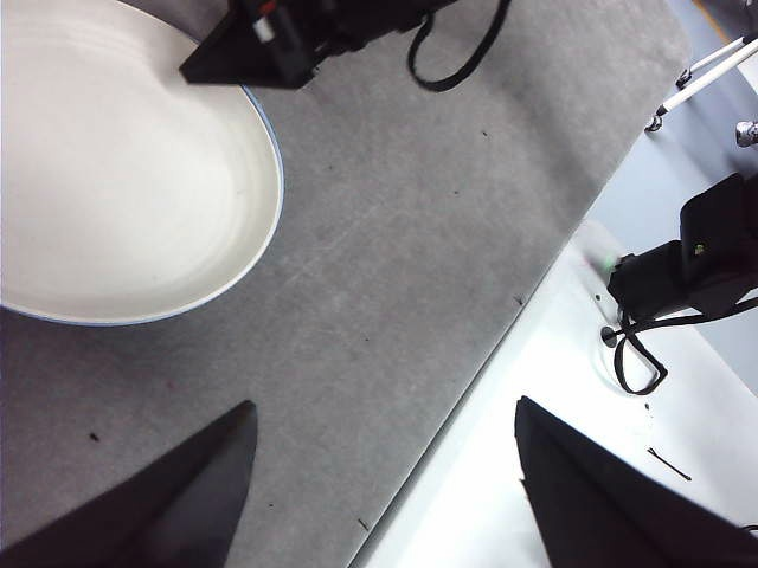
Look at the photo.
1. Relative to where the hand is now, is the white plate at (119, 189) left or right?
left
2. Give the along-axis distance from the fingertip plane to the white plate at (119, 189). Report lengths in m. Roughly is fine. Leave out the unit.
0.20
